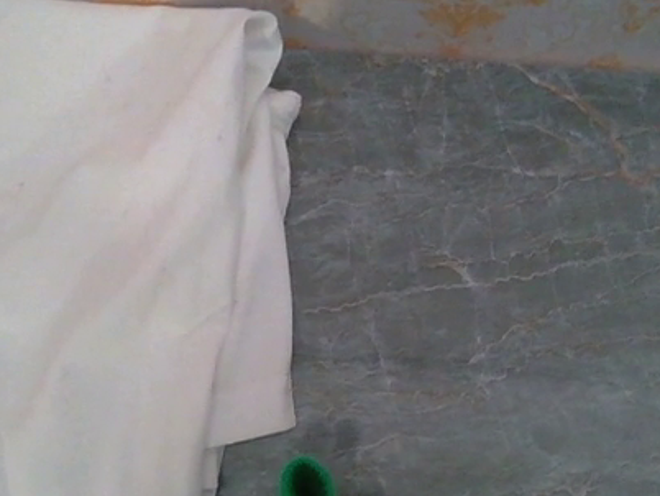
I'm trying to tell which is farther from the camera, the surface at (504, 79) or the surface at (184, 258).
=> the surface at (504, 79)
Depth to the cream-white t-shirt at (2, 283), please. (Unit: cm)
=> approximately 24.6 cm
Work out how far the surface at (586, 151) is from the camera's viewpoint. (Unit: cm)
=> approximately 28.8 cm
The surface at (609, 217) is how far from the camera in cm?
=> approximately 27.9 cm
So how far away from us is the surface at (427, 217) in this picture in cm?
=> approximately 27.8 cm
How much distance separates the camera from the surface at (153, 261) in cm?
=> approximately 24.4 cm
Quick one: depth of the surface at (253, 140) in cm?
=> approximately 26.0 cm
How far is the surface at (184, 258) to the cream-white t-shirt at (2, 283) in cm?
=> approximately 7.3 cm
